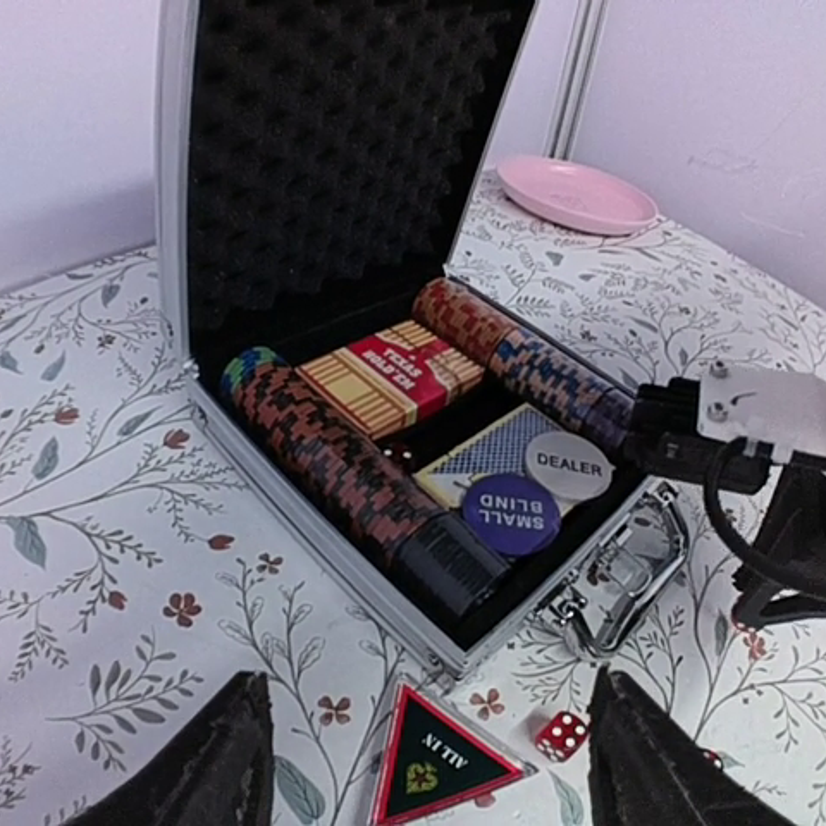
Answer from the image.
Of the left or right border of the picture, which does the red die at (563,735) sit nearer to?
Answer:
Right.
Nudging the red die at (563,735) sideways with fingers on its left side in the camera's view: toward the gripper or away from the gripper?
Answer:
Away from the gripper.
